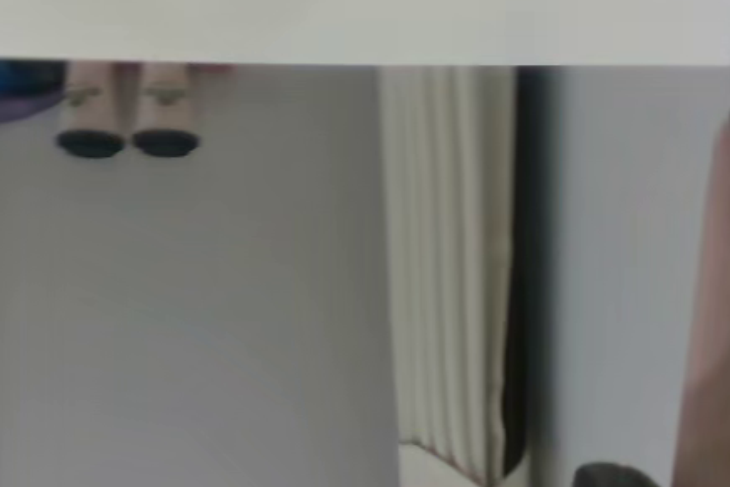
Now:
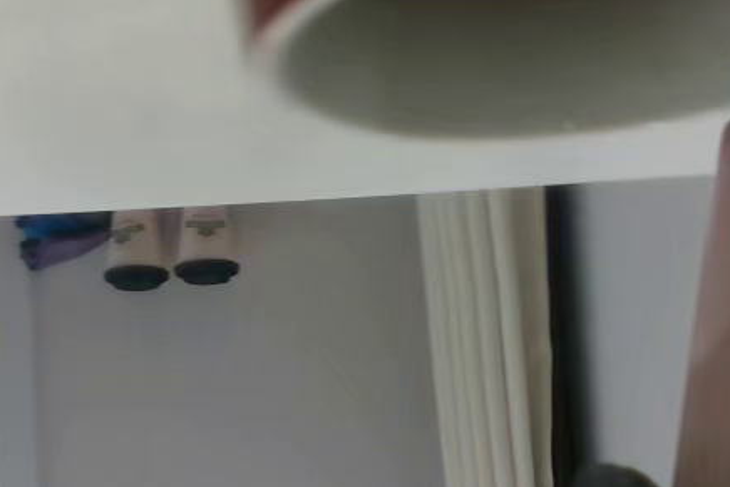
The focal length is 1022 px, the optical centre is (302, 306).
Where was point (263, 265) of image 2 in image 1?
[224, 140]
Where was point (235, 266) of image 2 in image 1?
[195, 139]
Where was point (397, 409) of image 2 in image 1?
[352, 297]
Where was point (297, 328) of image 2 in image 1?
[255, 209]
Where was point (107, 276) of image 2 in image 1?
[59, 140]
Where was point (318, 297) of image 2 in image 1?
[279, 177]
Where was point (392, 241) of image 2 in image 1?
[359, 125]
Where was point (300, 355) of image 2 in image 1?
[257, 237]
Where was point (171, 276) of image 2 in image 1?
[128, 145]
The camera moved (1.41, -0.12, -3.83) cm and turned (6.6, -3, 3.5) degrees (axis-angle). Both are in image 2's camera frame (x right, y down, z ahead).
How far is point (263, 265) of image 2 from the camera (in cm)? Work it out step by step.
In image 1: (224, 140)
Lens distortion: small
With the camera's turn undone = (224, 140) rotated by (-6.6, 3, -3.5) degrees = (272, 263)
Disparity in x = 272 - 263 = 9 px, too small to triangulate
Estimated depth: about 157.1 cm
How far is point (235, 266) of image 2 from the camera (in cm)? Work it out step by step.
In image 1: (195, 139)
Lens distortion: small
With the camera's turn undone = (195, 139) rotated by (-6.6, 3, -3.5) degrees = (244, 264)
Disparity in x = 244 - 235 = 9 px, too small to triangulate
Estimated depth: about 146.7 cm
